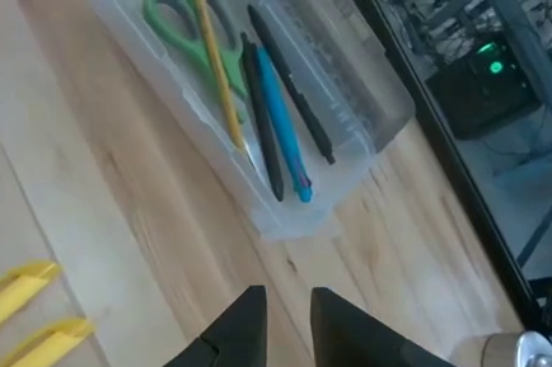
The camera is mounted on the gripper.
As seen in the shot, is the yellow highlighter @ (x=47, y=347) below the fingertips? yes
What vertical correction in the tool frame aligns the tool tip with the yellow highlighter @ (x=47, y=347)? 5.8 cm down
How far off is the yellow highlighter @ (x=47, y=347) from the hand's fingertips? 13.2 cm
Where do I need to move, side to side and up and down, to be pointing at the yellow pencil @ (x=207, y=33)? 4.2 cm left, 8.6 cm up
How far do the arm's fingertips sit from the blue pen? 24.3 cm
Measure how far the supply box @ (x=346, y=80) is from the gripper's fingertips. 37.2 cm
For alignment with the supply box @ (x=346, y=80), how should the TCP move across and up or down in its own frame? 8.7 cm right, 5.3 cm up
